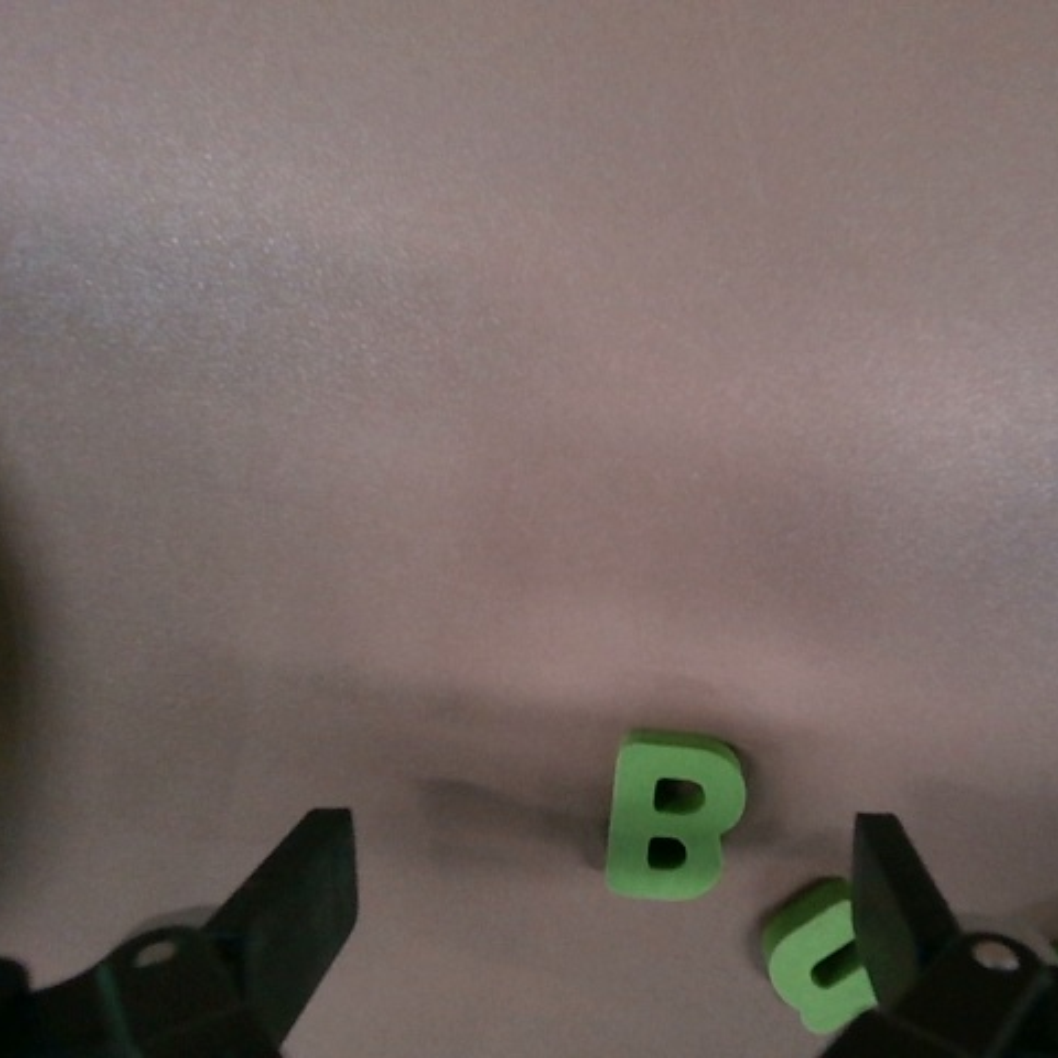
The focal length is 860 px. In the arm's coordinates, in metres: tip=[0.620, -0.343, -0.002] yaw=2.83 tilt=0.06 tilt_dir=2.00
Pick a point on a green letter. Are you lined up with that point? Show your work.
Green letter: at (677, 799)
Going straight down, the gripper lands at: (603, 861)
Gap right in the image ≈ 0.014 m
Gap up in the image ≈ 0.011 m
Image right, in the arm's axes = (cos(yaw), sin(yaw)) = (cos(2.83), sin(2.83)) = (-0.952, 0.307)
Image up, in the arm's axes = (-sin(yaw), cos(yaw)) = (-0.307, -0.952)
Move = gap right × image right + gap up × image up = 0.014 × (-0.952, 0.307) + 0.011 × (-0.307, -0.952) = (-0.017, -0.006) m
Target = tip + move = (0.620, -0.343) + (-0.017, -0.006) = (0.603, -0.349) m
Length of the move = √((-0.017)² + (-0.006)²) = 0.018 m
Lined up (within 0.02 m)? 0.018 < 0.02, so yes
